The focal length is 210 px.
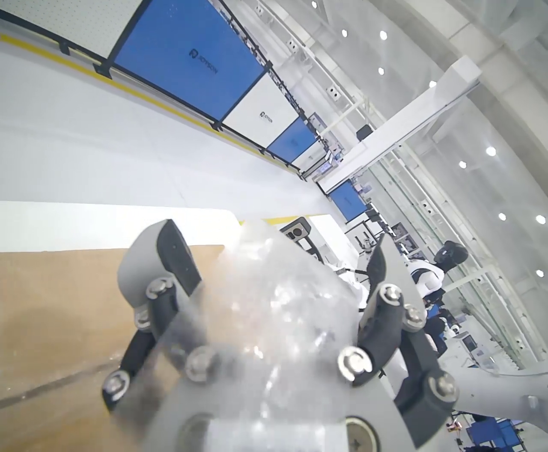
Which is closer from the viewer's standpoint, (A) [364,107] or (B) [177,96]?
(B) [177,96]

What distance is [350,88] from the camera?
724.7cm

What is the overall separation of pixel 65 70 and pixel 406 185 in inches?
359.62

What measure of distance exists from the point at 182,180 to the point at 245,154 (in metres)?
1.962

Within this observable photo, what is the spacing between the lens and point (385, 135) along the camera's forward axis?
23.388 ft

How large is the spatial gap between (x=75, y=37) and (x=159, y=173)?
1223mm

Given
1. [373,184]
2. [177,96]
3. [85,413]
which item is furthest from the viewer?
[373,184]

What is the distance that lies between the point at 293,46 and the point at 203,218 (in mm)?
7565

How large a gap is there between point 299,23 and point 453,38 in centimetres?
471.5

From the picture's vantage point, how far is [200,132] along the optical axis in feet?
8.697

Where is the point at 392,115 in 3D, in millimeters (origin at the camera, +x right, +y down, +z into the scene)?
(4197, -4100, 7373)

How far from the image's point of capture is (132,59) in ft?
5.742

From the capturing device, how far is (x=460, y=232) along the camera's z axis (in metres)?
7.340

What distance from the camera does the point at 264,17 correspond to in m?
5.230

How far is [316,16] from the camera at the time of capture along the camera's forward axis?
632.0 cm

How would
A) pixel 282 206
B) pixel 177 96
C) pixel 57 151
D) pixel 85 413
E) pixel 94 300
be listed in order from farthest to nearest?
pixel 282 206, pixel 177 96, pixel 57 151, pixel 94 300, pixel 85 413

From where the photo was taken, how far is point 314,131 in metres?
4.898

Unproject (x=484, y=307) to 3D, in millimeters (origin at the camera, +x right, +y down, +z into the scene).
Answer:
(6347, 2532, 5842)

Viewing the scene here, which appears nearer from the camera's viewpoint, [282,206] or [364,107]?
[282,206]

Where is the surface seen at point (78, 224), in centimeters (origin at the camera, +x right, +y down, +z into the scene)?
(-36.9, -0.4, 35.8)

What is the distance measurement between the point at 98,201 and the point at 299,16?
8.399 meters

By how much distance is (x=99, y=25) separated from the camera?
4.600 feet

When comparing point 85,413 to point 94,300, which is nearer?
point 85,413
